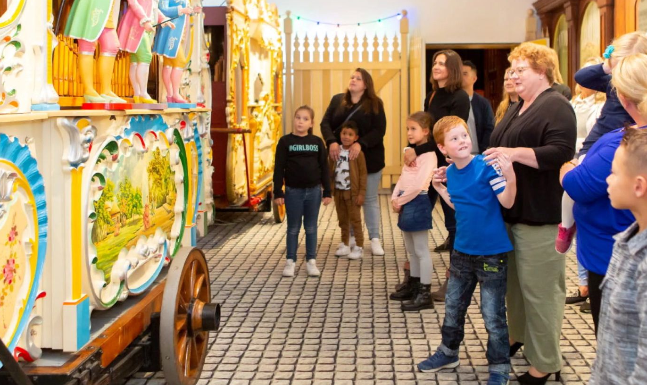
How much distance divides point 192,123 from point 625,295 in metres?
2.42

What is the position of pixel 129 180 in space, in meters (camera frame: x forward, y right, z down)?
(2.98, -0.72, -0.04)

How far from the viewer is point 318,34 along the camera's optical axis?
11388 millimetres

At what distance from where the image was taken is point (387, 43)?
10851mm

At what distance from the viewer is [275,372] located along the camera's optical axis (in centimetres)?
367

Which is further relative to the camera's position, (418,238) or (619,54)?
(418,238)

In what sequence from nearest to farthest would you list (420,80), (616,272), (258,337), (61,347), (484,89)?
1. (616,272)
2. (61,347)
3. (258,337)
4. (420,80)
5. (484,89)

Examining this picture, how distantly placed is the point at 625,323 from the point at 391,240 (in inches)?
206

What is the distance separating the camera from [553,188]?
3295 millimetres

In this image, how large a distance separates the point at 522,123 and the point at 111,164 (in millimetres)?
1647

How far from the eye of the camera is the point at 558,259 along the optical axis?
3308 millimetres

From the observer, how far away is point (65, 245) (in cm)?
247

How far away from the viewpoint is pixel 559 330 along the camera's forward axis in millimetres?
3413

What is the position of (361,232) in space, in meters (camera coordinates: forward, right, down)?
(6.36, 0.30, 0.32)

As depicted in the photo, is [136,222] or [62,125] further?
[136,222]

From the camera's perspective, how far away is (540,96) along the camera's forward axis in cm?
331

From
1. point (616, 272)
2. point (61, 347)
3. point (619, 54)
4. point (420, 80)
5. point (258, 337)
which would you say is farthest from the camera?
point (420, 80)

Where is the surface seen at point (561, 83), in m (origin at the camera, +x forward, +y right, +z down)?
(3.96, 1.18, -0.54)

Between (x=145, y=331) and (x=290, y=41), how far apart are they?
7973mm

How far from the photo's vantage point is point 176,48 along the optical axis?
3.62 meters

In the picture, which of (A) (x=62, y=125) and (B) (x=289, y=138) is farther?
(B) (x=289, y=138)

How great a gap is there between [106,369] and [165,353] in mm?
333

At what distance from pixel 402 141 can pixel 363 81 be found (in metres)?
4.79
